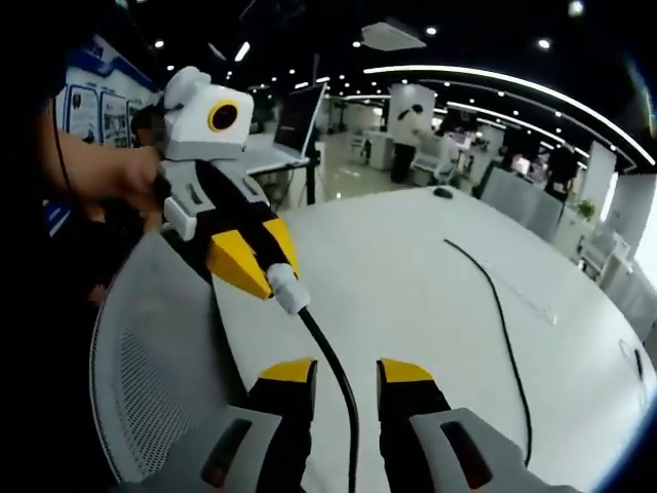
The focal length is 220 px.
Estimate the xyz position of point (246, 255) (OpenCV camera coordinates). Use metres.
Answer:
(-0.055, 0.000, 0.123)

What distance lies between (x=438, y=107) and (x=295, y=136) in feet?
20.26

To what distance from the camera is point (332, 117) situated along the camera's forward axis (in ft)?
16.06

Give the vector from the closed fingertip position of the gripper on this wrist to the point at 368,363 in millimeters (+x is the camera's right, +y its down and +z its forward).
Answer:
(37, 89, 151)

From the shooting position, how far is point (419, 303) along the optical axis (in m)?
0.38

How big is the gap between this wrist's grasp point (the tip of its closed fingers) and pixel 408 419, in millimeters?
76

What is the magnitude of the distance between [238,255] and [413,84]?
6459 millimetres

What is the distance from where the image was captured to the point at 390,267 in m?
0.45

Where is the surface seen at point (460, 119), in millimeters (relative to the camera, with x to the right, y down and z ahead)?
(1994, -2223, 2625)

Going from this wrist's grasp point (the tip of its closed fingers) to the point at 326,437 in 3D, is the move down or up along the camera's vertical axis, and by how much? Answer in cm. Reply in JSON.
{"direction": "down", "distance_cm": 15.0}

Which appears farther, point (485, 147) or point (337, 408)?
point (485, 147)

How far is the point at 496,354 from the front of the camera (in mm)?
274

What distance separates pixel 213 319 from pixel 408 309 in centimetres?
33.9

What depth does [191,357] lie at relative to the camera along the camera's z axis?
8.57 inches

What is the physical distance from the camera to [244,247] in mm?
125

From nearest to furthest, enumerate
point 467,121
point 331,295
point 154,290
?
point 154,290 → point 331,295 → point 467,121

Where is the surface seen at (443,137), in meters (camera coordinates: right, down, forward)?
(1.411, -1.584, 2.345)

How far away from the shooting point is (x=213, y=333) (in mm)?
292

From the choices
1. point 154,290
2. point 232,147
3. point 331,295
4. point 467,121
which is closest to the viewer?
point 232,147

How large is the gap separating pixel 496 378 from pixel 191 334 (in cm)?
47.6

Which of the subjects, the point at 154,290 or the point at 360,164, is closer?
the point at 154,290

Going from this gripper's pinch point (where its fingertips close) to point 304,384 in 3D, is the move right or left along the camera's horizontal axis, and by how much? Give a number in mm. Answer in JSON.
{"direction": "left", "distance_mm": 18}

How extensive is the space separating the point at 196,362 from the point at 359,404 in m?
0.22

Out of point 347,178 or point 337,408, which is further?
point 347,178

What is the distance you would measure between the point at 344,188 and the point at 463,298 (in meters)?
2.89

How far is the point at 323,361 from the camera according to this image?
0.28m

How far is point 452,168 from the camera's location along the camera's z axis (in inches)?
103.52
